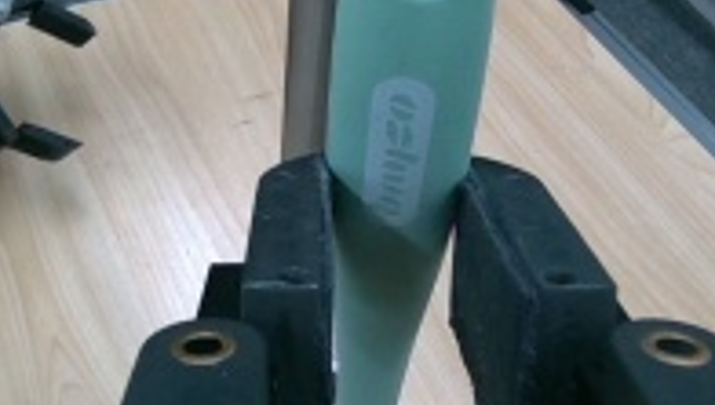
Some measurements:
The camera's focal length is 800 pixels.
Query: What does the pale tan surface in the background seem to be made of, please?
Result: It seems to be made of wood, or something with a wood-grain finish.
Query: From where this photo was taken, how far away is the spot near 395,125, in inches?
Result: 3.7 inches, roughly.
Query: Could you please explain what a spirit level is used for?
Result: A spirit level is used to check whether a surface is perfectly horizontal or vertical.
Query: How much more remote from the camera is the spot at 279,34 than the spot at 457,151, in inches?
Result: The spot at 279,34 is farther by 20.7 inches.
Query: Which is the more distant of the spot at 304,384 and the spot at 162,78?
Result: The more distant is the spot at 162,78.
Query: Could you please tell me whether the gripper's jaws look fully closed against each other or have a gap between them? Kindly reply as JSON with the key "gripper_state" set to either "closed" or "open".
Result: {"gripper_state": "open"}
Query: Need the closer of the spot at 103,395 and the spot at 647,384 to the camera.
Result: The nearer one is the spot at 647,384.
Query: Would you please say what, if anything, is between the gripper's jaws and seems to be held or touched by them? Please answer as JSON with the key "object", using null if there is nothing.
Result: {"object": "a mint-green handle-like object with a pale grey label"}
